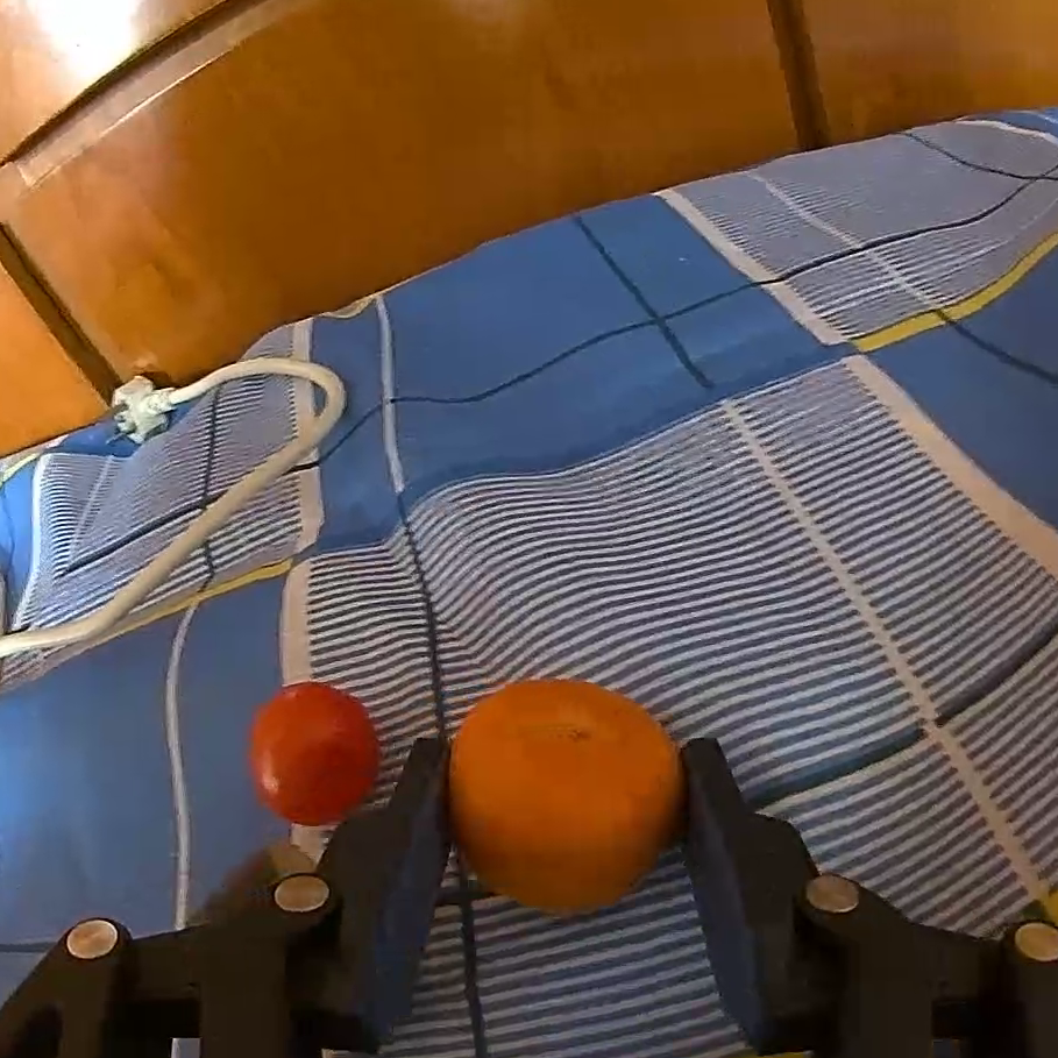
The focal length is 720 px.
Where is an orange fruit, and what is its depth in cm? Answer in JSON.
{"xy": [563, 774], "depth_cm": 9.8}
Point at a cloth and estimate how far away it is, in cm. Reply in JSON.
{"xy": [1048, 485], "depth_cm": 13.7}
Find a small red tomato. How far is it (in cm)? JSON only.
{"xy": [311, 738], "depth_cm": 13.6}
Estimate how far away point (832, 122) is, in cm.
30.0
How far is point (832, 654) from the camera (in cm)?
13.4
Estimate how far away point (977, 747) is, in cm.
11.1
